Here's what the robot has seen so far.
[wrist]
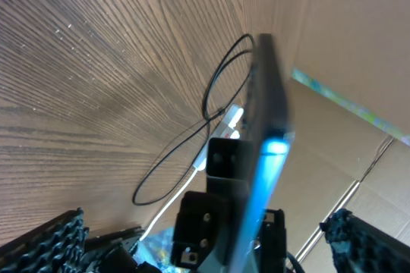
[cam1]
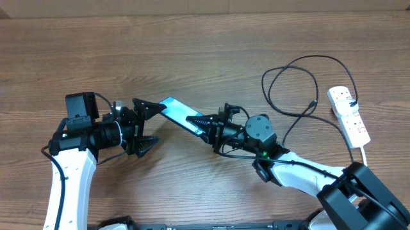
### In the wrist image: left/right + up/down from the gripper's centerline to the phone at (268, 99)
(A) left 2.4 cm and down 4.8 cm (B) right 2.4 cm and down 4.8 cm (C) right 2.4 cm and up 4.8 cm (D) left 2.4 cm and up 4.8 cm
(C) right 2.4 cm and up 4.8 cm

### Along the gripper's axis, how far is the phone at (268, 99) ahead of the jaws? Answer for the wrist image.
0.9 cm

